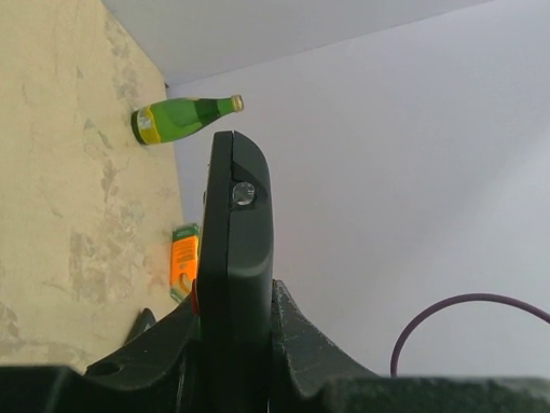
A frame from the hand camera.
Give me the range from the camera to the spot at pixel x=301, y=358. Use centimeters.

Approximately 7.7 cm.

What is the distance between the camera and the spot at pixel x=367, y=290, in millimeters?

Approximately 816 mm.

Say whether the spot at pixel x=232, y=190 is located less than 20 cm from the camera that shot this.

Yes.

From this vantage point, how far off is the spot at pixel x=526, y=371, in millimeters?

Approximately 745 mm.

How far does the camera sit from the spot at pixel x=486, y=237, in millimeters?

Approximately 801 mm.

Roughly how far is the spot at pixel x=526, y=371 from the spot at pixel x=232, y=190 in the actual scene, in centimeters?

Approximately 85.6 cm.

